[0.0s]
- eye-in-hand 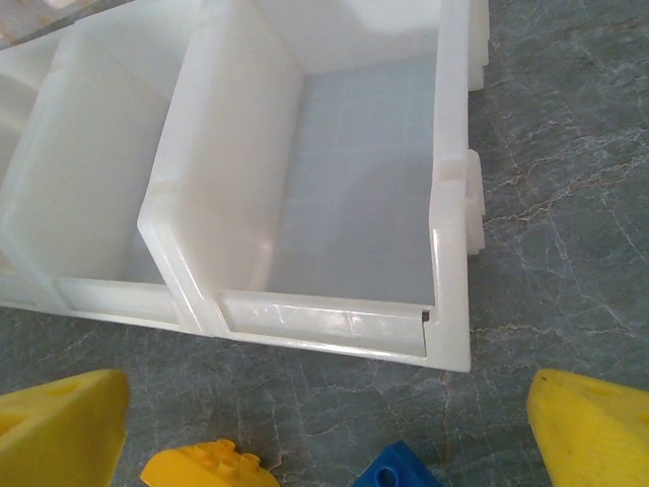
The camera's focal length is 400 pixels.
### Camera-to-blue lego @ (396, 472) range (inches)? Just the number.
6

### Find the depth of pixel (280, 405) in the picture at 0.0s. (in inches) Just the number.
8

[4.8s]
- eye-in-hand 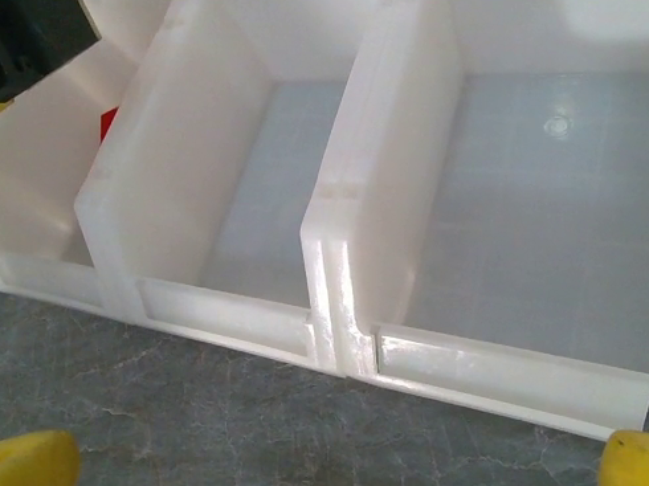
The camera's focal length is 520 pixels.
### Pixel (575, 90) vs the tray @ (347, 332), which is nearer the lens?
tray @ (347, 332)

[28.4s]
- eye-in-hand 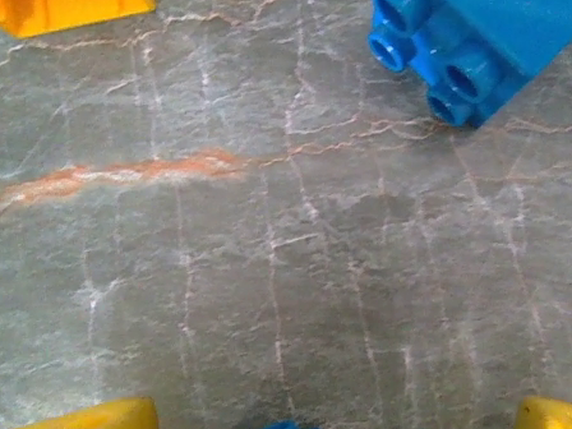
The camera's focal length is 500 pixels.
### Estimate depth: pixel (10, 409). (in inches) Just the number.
4

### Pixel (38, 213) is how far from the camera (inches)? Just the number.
4

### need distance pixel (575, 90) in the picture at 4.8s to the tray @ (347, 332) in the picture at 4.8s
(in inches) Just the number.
6

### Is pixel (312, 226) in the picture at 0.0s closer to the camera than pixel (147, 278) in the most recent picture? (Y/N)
N

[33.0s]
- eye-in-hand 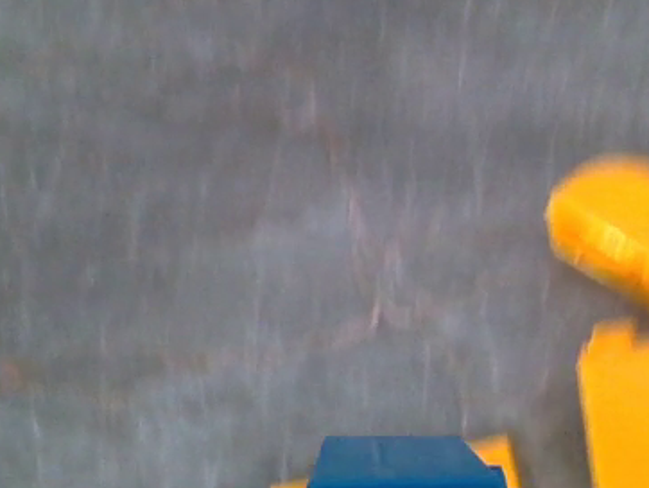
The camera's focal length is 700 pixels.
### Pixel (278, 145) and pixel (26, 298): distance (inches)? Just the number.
4

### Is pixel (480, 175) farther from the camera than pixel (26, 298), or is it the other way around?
pixel (26, 298)

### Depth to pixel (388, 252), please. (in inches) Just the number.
8

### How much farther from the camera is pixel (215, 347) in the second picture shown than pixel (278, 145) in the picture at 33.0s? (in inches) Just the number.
2

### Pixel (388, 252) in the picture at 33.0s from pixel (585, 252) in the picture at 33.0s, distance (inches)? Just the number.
2

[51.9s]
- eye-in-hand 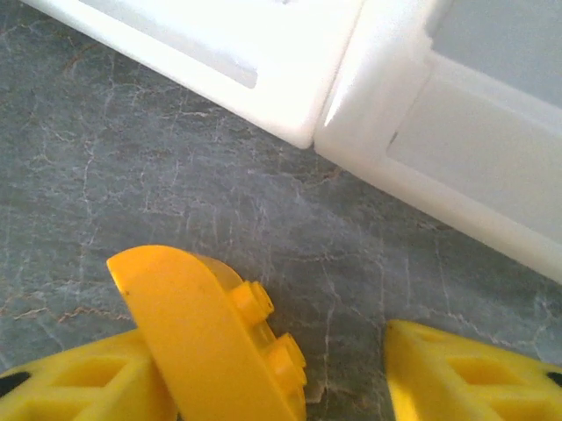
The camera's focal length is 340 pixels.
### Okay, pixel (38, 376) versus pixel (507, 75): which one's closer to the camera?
pixel (38, 376)

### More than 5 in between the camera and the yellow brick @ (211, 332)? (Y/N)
N

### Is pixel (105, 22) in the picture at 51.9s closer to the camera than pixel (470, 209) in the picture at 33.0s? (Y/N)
Y

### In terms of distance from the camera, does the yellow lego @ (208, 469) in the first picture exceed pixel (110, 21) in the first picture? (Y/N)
N

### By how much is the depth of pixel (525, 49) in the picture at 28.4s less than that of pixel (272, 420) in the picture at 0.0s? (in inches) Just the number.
5

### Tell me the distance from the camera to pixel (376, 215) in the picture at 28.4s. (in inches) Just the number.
4

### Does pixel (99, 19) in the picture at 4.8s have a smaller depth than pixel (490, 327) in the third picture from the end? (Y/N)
N

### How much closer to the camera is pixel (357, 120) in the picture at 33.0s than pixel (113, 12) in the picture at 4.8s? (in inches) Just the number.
4

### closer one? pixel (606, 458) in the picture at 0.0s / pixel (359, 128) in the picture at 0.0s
pixel (606, 458) in the picture at 0.0s

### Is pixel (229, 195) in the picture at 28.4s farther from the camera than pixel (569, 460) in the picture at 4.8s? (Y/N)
N

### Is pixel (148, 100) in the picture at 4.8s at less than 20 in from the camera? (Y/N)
Y

